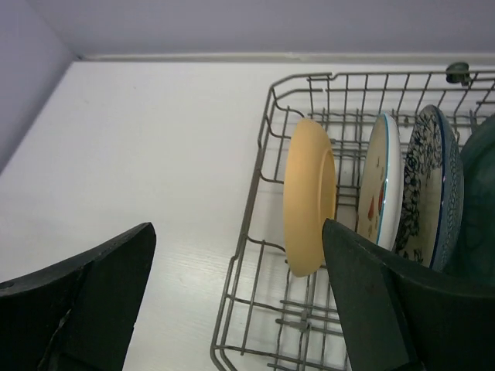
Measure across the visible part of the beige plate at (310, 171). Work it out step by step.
True size ≈ 17.3 cm
Opposite edges: (309, 120), (309, 273)
Size in the image = 273 − 120 = 153 px
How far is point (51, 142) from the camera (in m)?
0.707
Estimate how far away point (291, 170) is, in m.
0.308
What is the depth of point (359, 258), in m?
0.100
